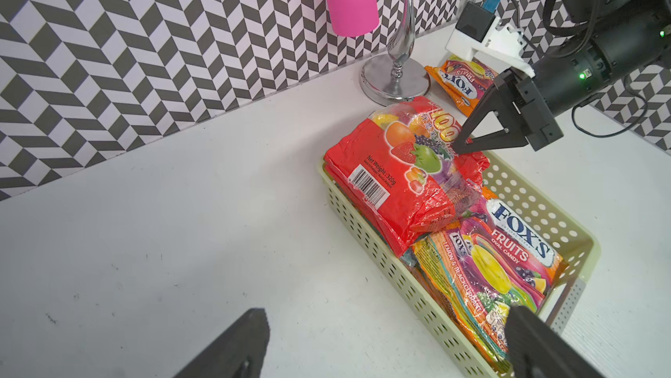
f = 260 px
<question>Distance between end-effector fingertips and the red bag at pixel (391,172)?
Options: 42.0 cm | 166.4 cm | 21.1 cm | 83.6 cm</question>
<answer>21.1 cm</answer>
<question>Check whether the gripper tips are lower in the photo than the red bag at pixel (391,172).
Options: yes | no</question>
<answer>yes</answer>
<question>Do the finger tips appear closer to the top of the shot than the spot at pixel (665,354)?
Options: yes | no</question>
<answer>yes</answer>
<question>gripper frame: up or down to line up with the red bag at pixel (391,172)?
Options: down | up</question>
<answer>down</answer>
